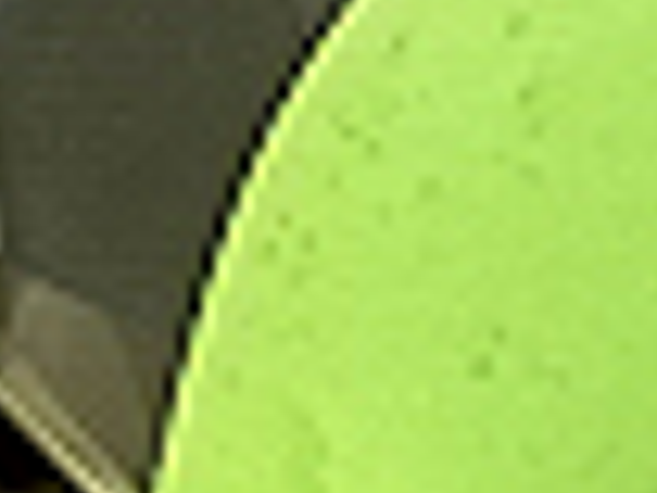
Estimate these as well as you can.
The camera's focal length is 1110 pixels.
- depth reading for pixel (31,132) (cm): 49
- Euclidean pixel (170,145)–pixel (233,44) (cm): 5
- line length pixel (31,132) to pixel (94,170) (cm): 4
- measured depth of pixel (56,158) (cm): 48
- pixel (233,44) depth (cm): 44
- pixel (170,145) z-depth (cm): 45
